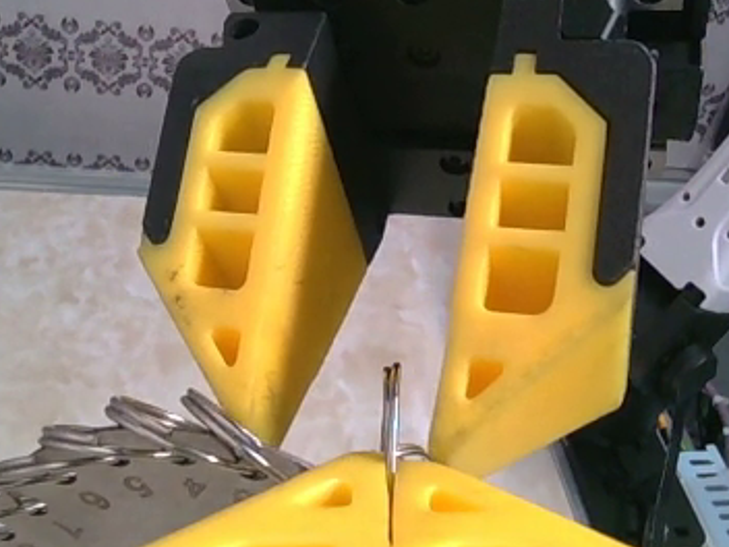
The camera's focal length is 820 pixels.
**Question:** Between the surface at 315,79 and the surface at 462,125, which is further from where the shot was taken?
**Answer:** the surface at 462,125

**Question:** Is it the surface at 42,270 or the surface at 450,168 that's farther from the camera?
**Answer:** the surface at 42,270

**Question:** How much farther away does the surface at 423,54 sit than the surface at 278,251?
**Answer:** 2.6cm

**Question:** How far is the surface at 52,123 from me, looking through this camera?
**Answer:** 71.3cm

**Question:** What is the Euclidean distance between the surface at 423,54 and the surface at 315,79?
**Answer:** 2.6cm

